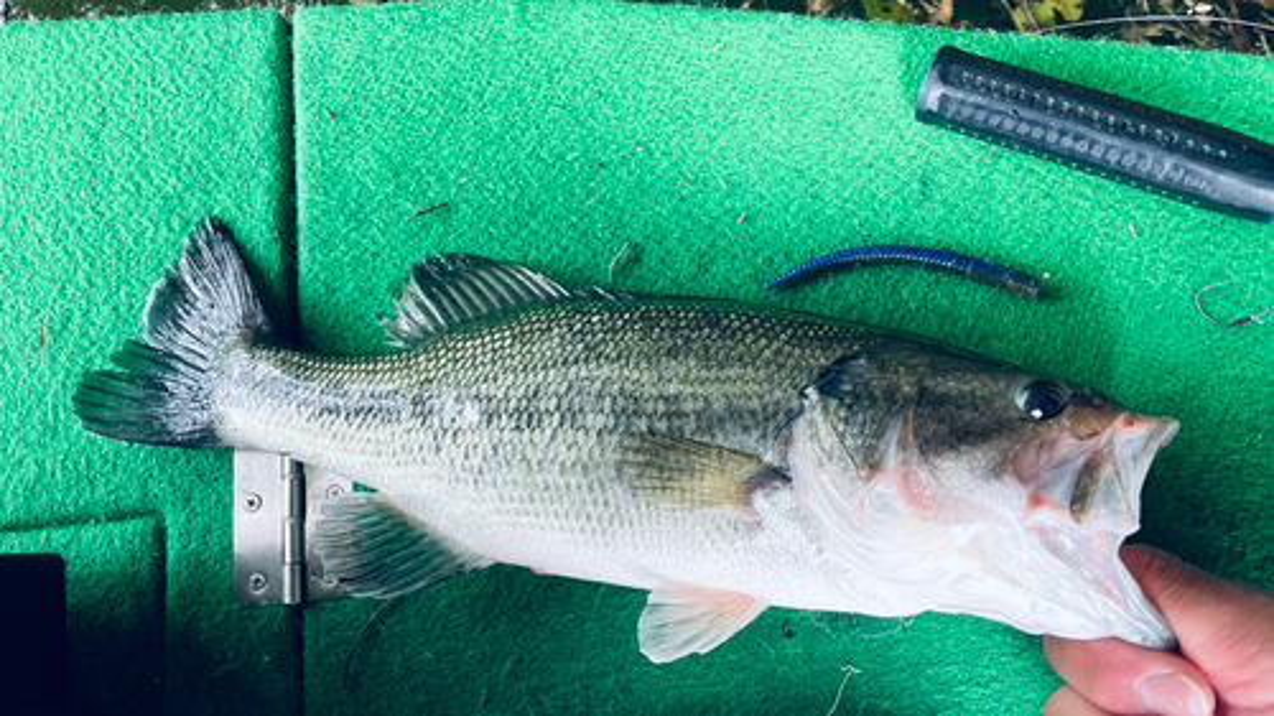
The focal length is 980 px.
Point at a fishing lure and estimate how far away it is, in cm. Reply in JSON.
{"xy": [918, 258], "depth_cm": 34.8}
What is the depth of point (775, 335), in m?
0.29
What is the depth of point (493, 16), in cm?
37.9
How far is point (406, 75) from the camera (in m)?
0.38
